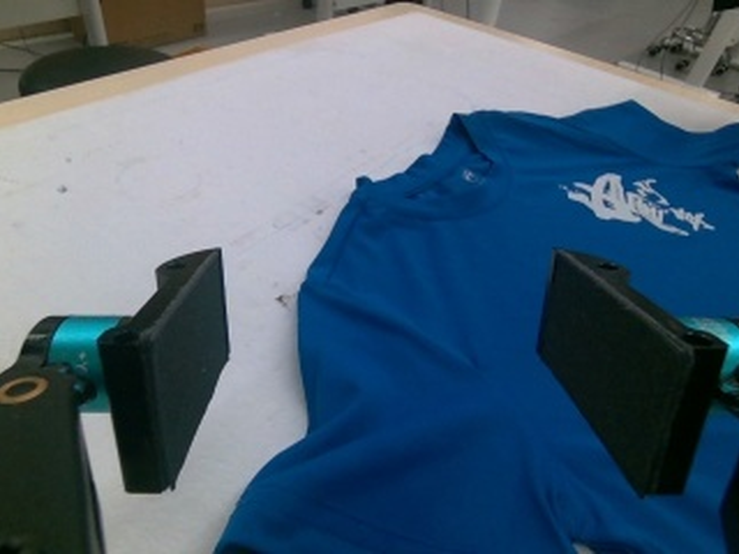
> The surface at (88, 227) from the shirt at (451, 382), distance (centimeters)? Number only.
20
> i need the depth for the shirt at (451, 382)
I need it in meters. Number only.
0.21
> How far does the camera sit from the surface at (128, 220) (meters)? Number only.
0.27
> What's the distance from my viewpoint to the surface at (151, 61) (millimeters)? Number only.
984
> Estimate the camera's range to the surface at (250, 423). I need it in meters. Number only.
0.19
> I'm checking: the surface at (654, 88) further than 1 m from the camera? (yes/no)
No.
